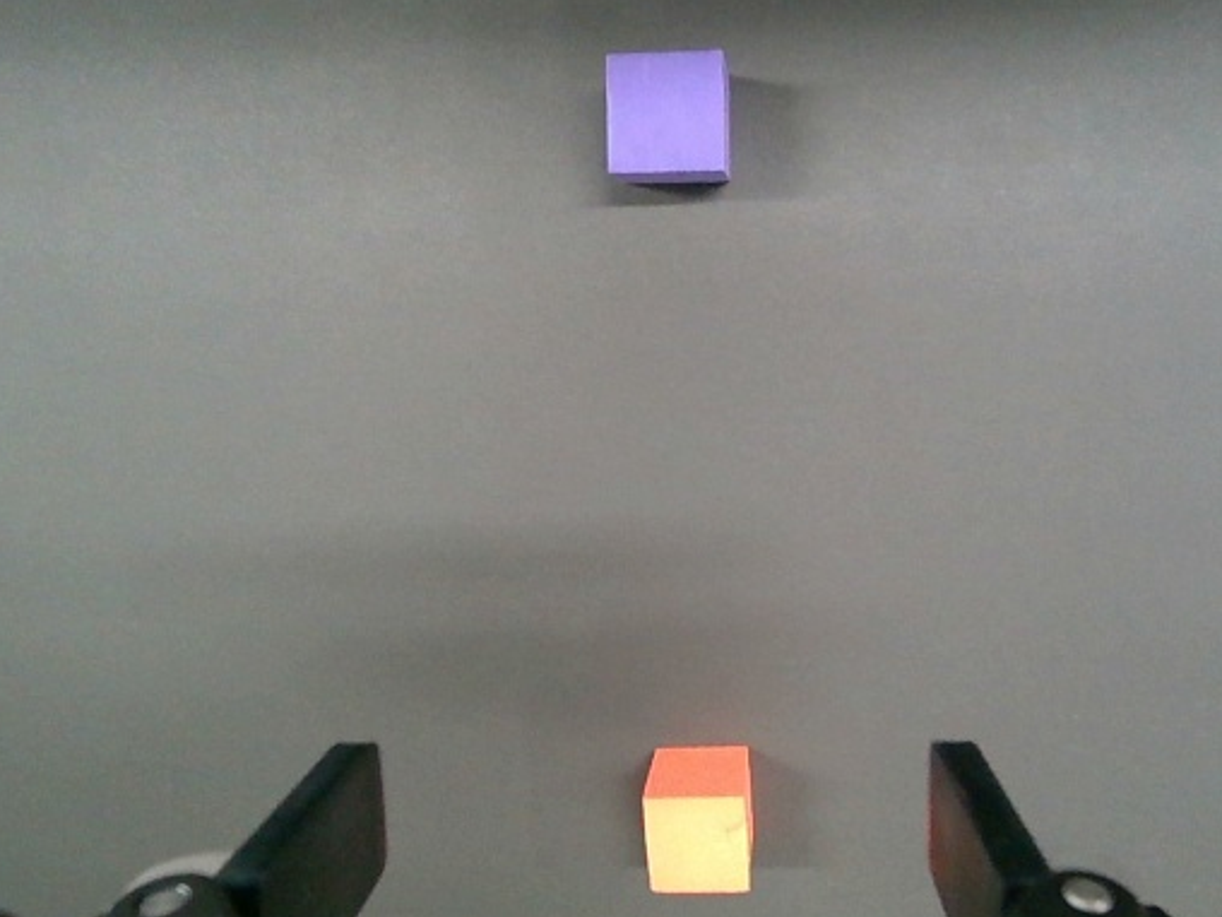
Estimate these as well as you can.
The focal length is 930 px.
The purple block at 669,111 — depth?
about 48.3 cm
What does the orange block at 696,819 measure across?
about 6.5 cm
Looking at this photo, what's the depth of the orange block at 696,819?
about 54.5 cm
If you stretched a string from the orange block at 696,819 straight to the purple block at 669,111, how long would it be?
about 39.8 cm
